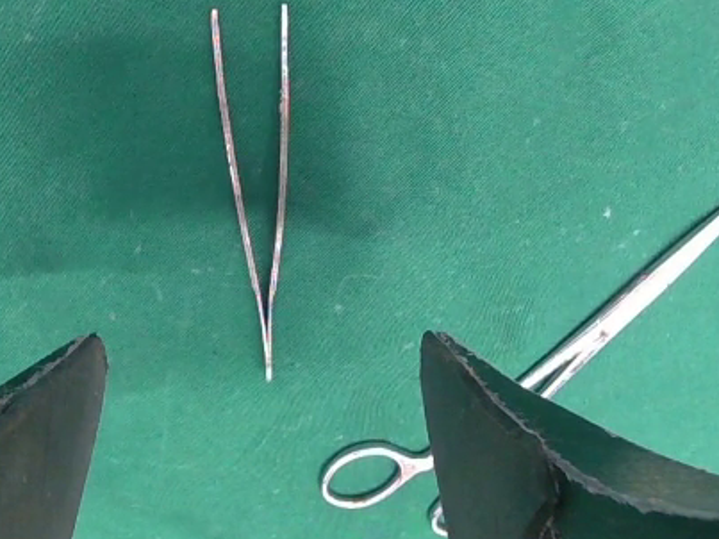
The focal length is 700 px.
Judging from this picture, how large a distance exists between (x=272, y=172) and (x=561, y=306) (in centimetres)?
9.4

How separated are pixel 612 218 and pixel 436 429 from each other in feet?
0.267

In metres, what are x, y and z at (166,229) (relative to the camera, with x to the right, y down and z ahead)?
(-0.045, -0.009, 0.159)

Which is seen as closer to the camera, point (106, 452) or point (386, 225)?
point (386, 225)

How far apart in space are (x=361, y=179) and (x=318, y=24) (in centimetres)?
3.9

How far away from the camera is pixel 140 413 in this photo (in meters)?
0.195

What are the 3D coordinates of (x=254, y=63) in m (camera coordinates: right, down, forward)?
(-0.022, -0.042, 0.139)

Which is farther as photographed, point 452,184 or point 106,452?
point 106,452

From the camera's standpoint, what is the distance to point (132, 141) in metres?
0.144

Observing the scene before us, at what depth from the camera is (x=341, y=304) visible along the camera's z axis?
184mm

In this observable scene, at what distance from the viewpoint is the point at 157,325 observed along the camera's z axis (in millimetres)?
176

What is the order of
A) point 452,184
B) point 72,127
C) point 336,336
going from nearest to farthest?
point 72,127
point 452,184
point 336,336

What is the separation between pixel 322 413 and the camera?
0.210 metres

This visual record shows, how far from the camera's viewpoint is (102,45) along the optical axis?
0.426ft

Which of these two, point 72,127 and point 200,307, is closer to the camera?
point 72,127

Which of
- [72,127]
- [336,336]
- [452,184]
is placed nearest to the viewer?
[72,127]

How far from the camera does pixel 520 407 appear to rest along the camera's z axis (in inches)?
4.05

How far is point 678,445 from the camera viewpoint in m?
0.258

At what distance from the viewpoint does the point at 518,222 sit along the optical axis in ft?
0.588

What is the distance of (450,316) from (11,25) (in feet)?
0.425

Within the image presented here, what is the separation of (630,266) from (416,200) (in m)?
0.069

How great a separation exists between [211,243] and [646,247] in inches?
4.59

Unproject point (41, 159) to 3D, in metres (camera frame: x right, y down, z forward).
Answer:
(-0.068, -0.023, 0.142)
